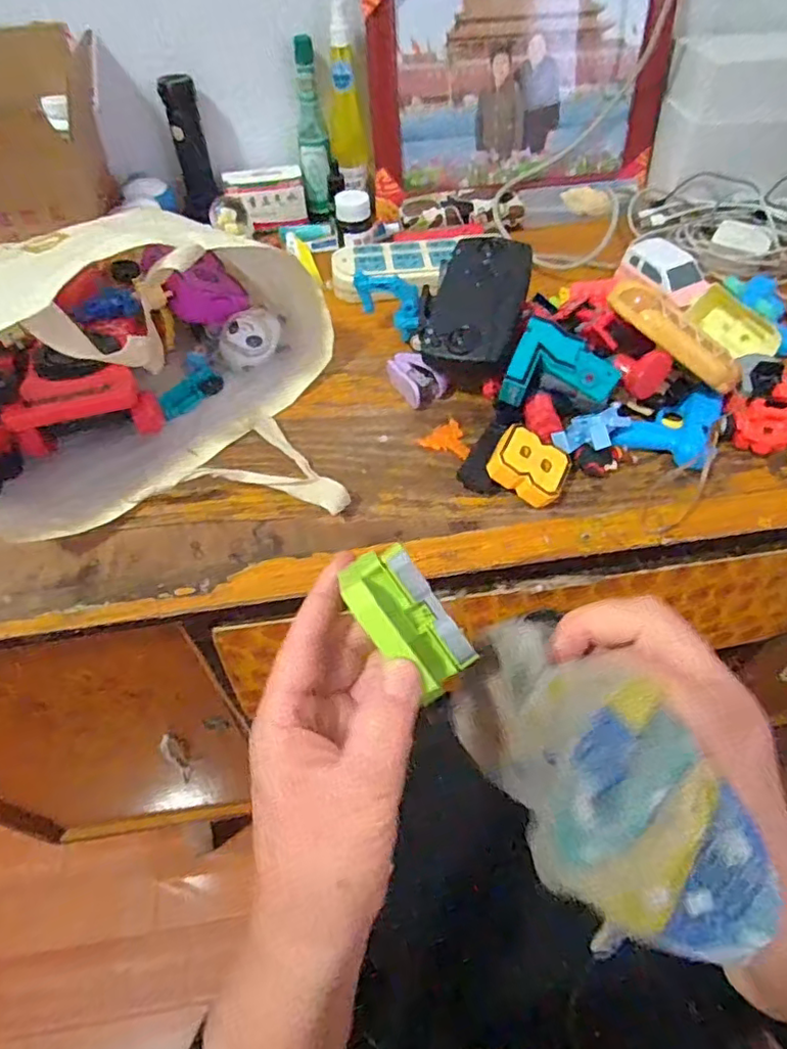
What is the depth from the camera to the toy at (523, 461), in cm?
49.0
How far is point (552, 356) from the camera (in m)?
0.50
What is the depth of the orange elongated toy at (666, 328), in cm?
49.7
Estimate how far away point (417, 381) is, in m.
0.56
